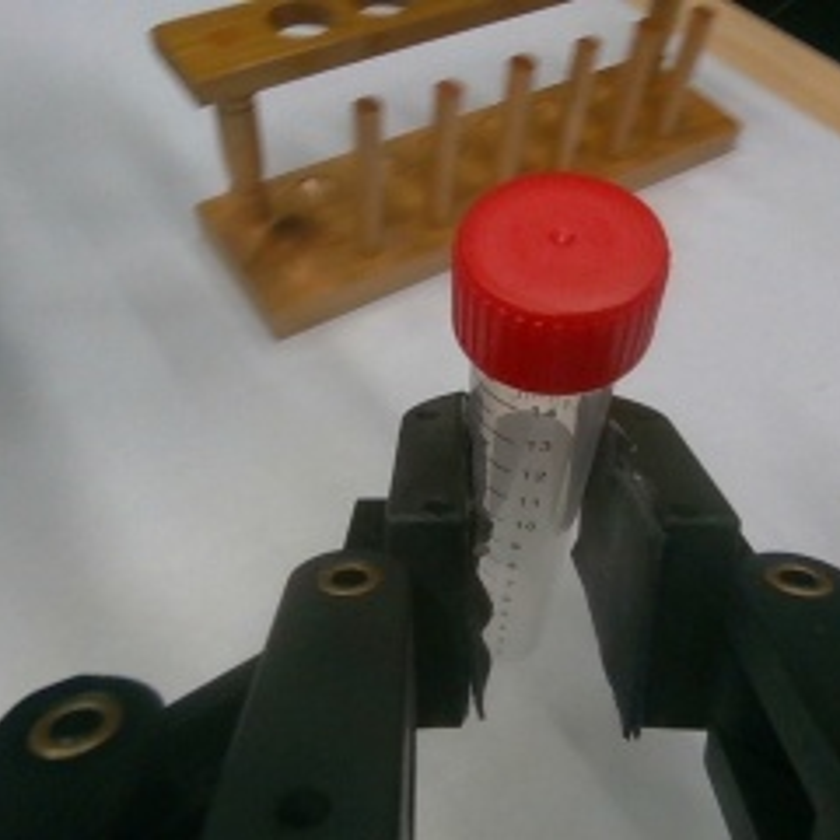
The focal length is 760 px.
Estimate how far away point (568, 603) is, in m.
0.224
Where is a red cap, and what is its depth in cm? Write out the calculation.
Location: (561, 236)
Edges: (560, 176), (560, 393)
Apparent size = 393 - 176 = 217 px
Physical size ≈ 1.8 cm
Depth = focal length · physical size / apparent size = 760 · 1.8 / 217 = 6.3 cm
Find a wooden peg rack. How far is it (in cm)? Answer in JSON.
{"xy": [327, 232], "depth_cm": 28.7}
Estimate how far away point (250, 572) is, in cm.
22.2
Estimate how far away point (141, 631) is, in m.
0.209
